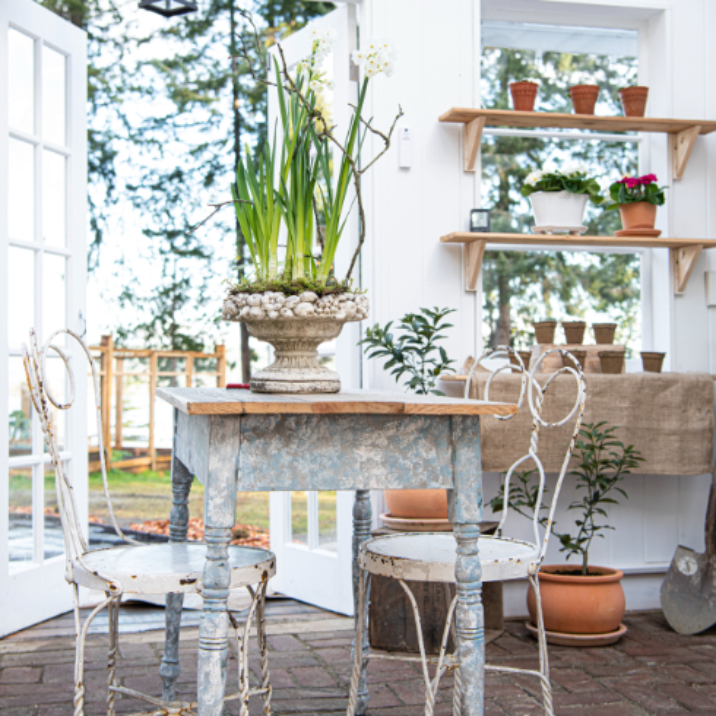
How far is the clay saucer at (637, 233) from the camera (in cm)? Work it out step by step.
Opposite edges: (614, 232), (661, 233)
Real size ≈ 18.2 cm
Size in pixels = √((661 - 614)² + (233 - 232)²) = 47 px
Focal length ≈ 850 px
Distance from the camera = focal length · real size / size in pixels = 850 · 18.2 / 47 = 329.1 cm
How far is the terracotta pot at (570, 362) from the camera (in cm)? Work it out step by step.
Opposite edges: (561, 356), (586, 356)
Real size ≈ 9.1 cm
Size in pixels = 586 - 561 = 25 px
Distance from the camera = focal length · real size / size in pixels = 850 · 9.1 / 25 = 309.4 cm
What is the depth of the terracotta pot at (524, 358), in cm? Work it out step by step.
Opposite edges: (518, 350), (518, 371)
Real size ≈ 8.0 cm
Size in pixels = 371 - 350 = 21 px
Distance from the camera = focal length · real size / size in pixels = 850 · 8.0 / 21 = 323.8 cm
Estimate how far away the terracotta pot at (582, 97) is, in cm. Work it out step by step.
Opposite edges: (584, 84), (584, 114)
Real size ≈ 11.9 cm
Size in pixels = 114 - 84 = 30 px
Distance from the camera = focal length · real size / size in pixels = 850 · 11.9 / 30 = 337.2 cm
